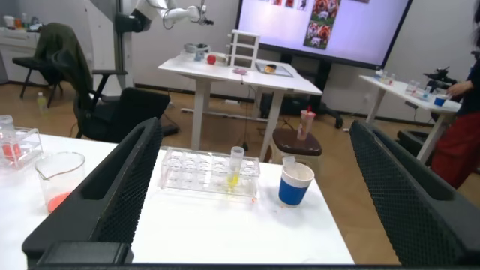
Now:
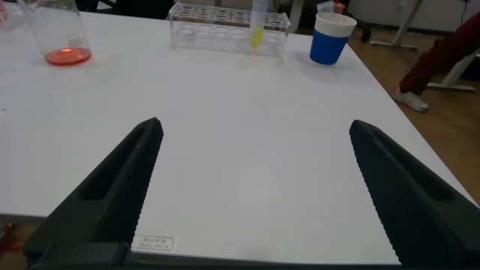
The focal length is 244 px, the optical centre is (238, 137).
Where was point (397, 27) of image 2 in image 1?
[365, 116]
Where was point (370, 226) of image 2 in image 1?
out of view
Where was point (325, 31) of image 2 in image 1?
[289, 182]
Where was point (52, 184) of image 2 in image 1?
out of view
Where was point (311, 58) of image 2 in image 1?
[280, 198]
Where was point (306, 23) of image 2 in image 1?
[286, 111]
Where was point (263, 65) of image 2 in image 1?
[238, 207]
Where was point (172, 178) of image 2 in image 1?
out of view
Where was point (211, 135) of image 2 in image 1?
out of view
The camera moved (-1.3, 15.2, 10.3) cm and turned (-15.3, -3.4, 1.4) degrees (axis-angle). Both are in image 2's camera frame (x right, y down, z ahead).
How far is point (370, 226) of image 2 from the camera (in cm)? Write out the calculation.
In image 1: out of view, so can't triangulate
Depth by eye ≈ 24.9 cm
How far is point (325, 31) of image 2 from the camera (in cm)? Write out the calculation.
In image 1: (289, 182)
Lens distortion: small
Without the rotation = (289, 182) rotated by (15.3, 3.4, -1.4) degrees = (304, 115)
Disparity in y = 115 − 31 = 84 px
Pixels from centre = 115 − 137 = -22 px
Depth = (focal length × move down − pixels from centre × move ahead) ÷ disparity = (244 × 15.2 − (-22) × 10.3) ÷ 84 = (3708.8 − (-226.6)) ÷ 84 = 3935.4 ÷ 84 = 46.9 cm
